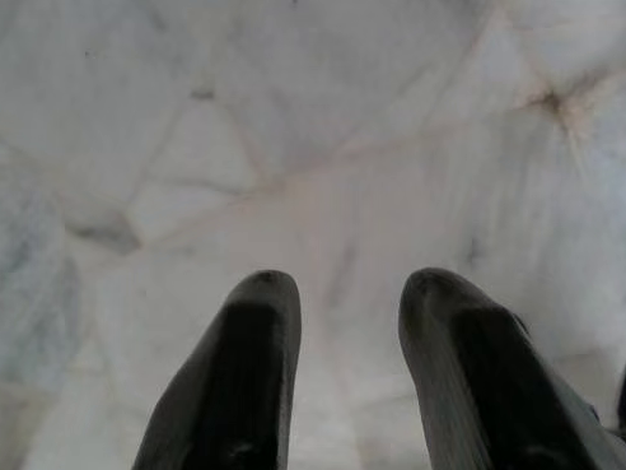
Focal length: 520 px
Of the spot at (395, 136) and the spot at (22, 274), which one is farther from the camera? Answer in a sentence. -> When the spot at (22, 274) and the spot at (395, 136) are compared by camera distance, the farther is the spot at (22, 274).
i need the depth for the spot at (209, 152)
I need it in centimetres. Answer in a sentence. -> The spot at (209, 152) appears at a camera distance of 74.4 cm.
How far does the spot at (106, 348) lie from the point of view of this shot in centimetres? Answer in a sentence. -> From where the picture was taken, the spot at (106, 348) is about 75.6 cm away.
